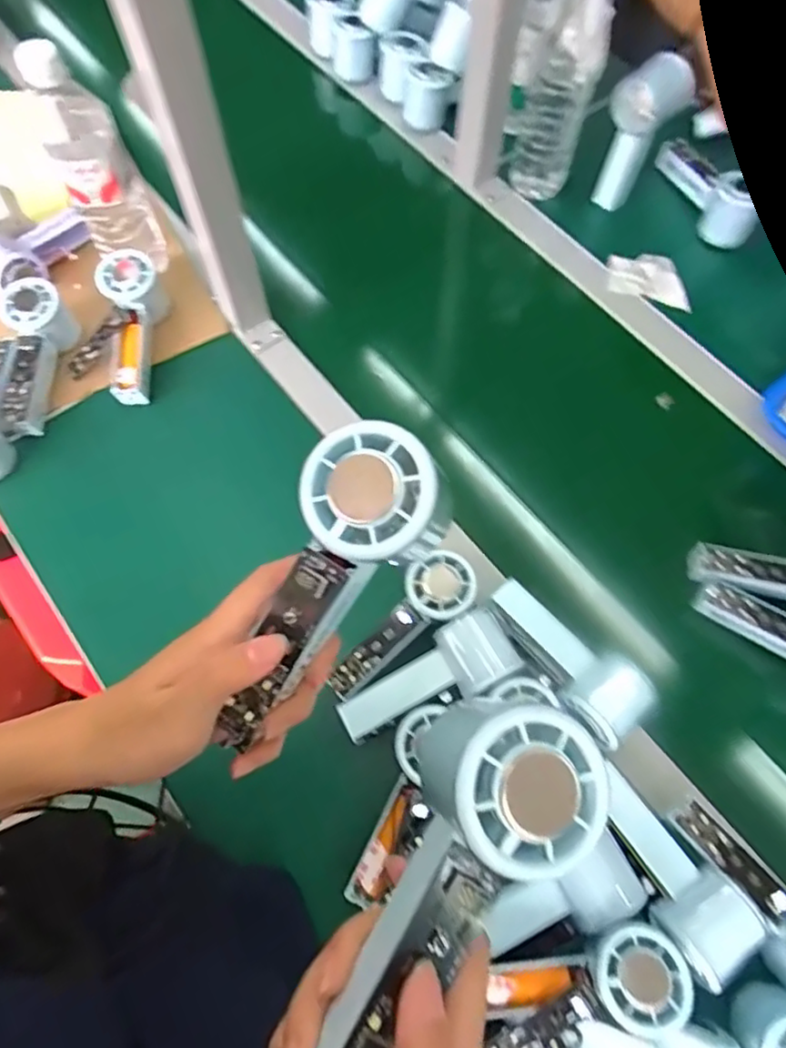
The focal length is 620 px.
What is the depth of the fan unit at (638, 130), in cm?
69.8
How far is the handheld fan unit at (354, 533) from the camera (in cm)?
27.0
